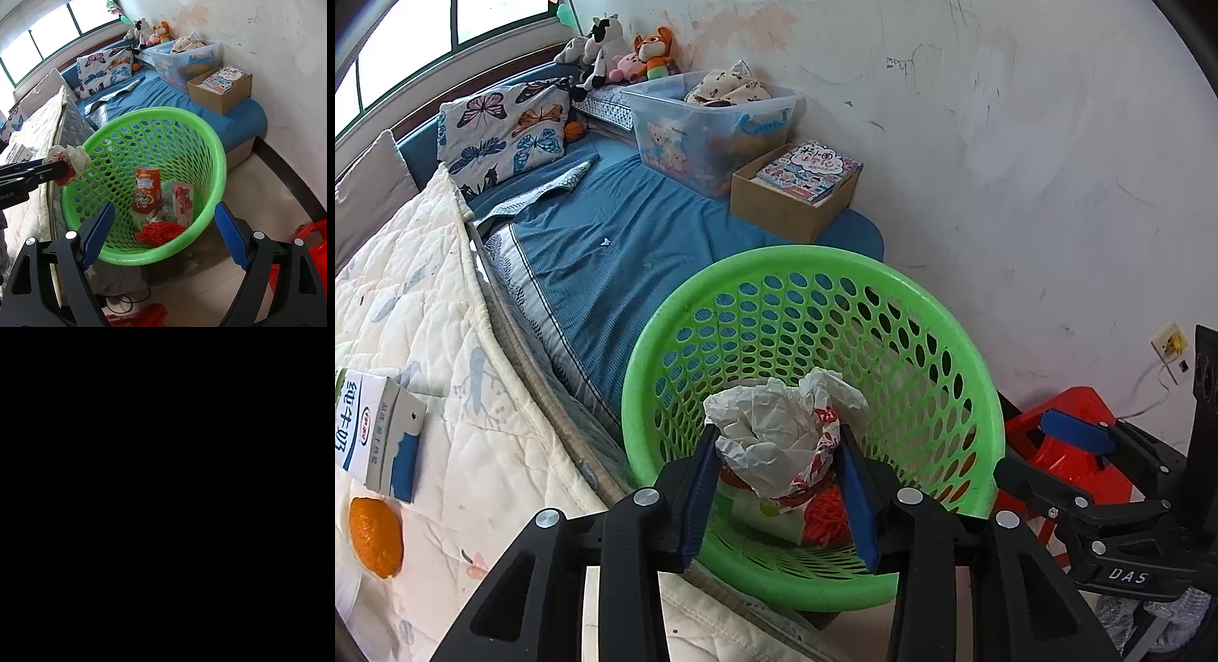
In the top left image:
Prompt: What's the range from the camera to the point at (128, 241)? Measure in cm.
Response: 27.1 centimeters

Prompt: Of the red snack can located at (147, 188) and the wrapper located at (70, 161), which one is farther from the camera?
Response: The red snack can

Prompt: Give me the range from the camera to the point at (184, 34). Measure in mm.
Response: 817 millimeters

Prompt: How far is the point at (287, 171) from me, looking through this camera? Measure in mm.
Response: 640 millimeters

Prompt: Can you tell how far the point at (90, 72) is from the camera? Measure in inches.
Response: 47.3 inches

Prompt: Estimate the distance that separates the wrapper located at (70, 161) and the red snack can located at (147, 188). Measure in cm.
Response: 21.2 centimeters

